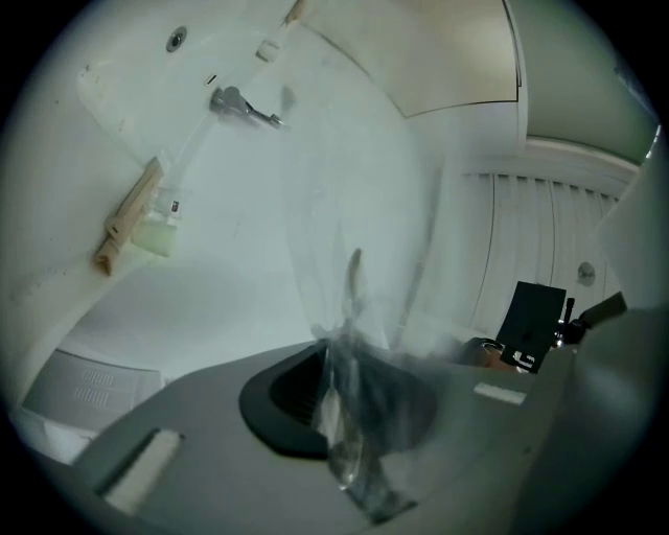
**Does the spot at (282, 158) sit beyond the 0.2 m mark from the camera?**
Yes.

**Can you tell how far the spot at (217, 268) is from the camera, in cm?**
Approximately 43.4 cm.

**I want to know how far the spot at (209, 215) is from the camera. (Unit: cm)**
The camera is 38.6 cm from the spot at (209, 215).

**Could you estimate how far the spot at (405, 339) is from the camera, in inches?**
61.0 in or so.

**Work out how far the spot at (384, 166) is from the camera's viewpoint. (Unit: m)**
It's 0.883 m away.

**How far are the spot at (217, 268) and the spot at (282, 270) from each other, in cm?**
My estimate is 23.3 cm.

